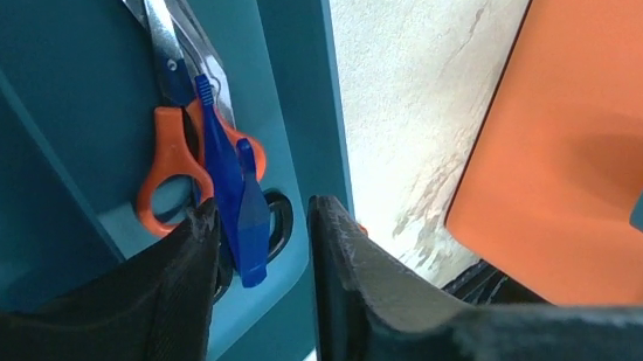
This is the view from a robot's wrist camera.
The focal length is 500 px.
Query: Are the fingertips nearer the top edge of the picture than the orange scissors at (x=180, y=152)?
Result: no
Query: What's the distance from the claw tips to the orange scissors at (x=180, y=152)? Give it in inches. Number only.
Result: 1.2
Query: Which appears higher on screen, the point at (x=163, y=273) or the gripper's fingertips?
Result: the gripper's fingertips
